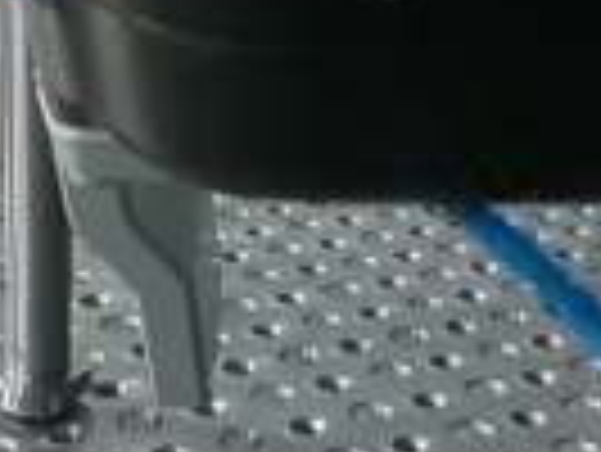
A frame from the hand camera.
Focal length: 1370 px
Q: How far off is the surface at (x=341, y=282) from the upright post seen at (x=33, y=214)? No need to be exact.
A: ~10 centimeters
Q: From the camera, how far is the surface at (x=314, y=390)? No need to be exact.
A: ~27 centimeters
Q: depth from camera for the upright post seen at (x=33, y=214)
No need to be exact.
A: ~24 centimeters
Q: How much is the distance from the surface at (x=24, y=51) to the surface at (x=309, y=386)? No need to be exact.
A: ~9 centimeters
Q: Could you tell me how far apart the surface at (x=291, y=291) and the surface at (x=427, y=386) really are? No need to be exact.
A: ~5 centimeters
